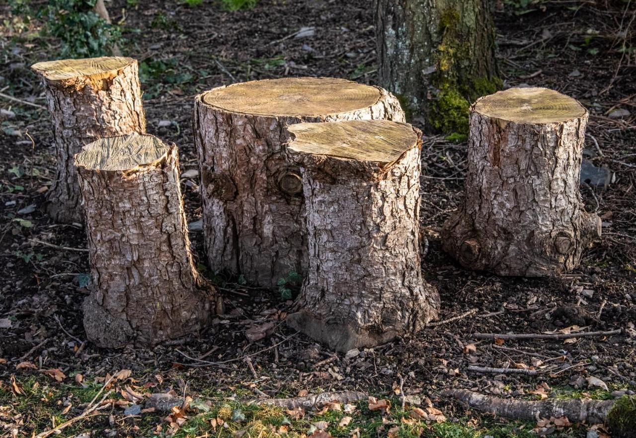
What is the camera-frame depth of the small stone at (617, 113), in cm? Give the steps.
Edge pixels: (608, 115), (629, 112)
Physical size across the view ≈ 18.0 cm
Size in the image = √((629 - 608)² + (115 - 112)²) = 21 px
Focal length ≈ 640 px
Depth = focal length · physical size / size in the image = 640 · 18.0 / 21 = 548.6 cm
